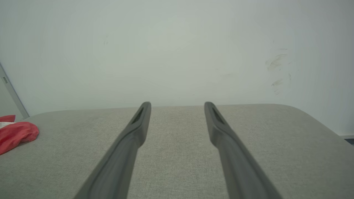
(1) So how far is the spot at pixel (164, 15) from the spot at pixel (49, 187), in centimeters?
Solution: My estimate is 61.2 centimeters.
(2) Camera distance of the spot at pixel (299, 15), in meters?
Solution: Close to 0.477 meters.
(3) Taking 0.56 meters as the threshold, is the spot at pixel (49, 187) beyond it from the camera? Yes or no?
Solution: no
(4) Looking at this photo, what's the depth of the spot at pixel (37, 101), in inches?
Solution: Depth: 30.9 inches.
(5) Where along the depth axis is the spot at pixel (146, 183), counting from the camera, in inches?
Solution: Its depth is about 9.1 inches.
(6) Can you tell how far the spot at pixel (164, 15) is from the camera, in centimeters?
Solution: That's 53.6 centimeters.
